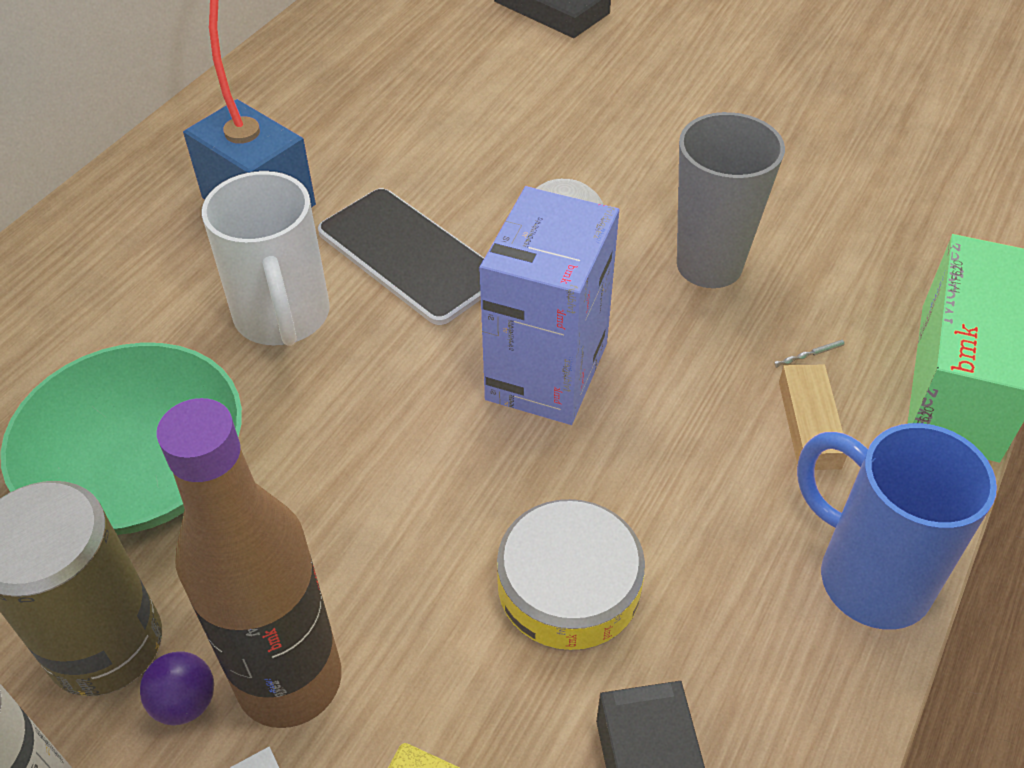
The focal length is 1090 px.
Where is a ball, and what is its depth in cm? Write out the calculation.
Pixel: (177, 688)
Endpoints: (140, 688), (213, 688)
Size in pixels = 213 − 140 = 73 px
True size ≈ 3.7 cm
Depth = focal length × true size / size in pixels = 1090 × 3.7 / 73 = 55.2 cm
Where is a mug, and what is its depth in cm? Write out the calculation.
Pixel: (267, 257)
Endpoints: (246, 174), (295, 341)
Size in pixels = √((295 − 246)² + (341 − 174)²) = 174 px
True size ≈ 12.3 cm
Depth = focal length × true size / size in pixels = 1090 × 12.3 / 174 = 77.1 cm
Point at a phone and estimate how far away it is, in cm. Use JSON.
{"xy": [407, 254], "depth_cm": 82.3}
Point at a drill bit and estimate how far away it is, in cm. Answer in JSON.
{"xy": [813, 352], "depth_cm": 76.3}
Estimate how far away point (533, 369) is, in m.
0.698
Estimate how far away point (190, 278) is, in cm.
81.9
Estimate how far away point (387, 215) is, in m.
0.851
